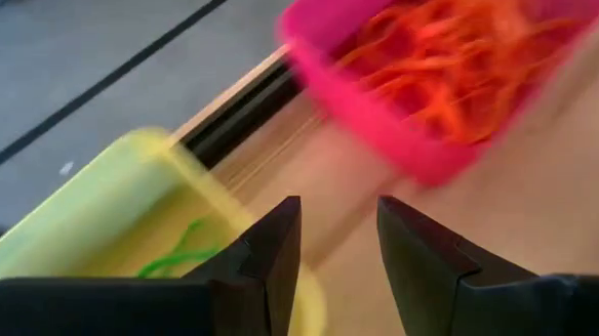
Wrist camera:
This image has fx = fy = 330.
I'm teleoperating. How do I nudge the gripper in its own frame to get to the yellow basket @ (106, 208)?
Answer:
117 millimeters left, 29 millimeters down, 53 millimeters forward
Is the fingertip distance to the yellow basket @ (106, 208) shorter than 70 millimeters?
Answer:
No
